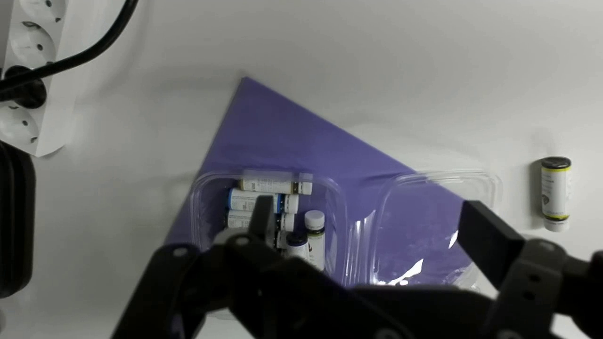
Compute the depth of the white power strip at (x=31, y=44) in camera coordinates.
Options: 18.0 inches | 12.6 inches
12.6 inches
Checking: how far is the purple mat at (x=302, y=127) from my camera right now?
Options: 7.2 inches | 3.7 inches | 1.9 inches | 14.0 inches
14.0 inches
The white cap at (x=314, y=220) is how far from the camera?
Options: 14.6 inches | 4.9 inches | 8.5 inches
14.6 inches
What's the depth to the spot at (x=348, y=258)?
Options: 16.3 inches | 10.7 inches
16.3 inches
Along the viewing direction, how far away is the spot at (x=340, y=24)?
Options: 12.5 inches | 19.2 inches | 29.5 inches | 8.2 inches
12.5 inches
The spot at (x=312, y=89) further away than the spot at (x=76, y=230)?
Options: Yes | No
No
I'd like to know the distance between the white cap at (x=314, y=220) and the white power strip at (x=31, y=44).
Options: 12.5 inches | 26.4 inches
12.5 inches
